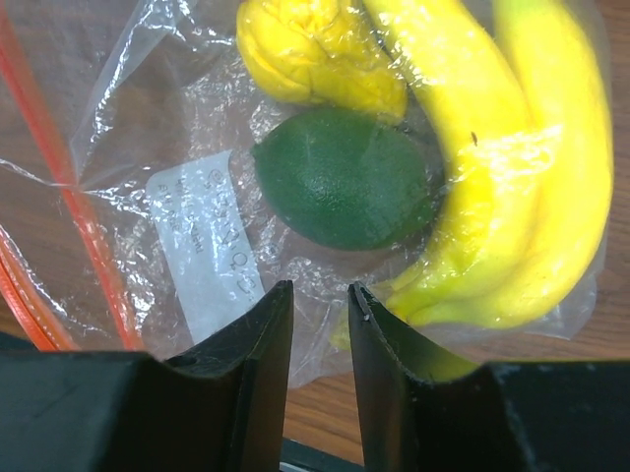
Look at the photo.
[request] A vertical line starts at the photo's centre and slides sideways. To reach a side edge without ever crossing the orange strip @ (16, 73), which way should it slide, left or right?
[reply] right
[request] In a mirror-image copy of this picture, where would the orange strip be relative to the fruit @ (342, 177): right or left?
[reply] right
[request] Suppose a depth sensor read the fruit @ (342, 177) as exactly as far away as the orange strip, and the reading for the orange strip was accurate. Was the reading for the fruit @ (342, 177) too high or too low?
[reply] too high
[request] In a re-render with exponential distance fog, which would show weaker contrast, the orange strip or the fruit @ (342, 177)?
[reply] the orange strip
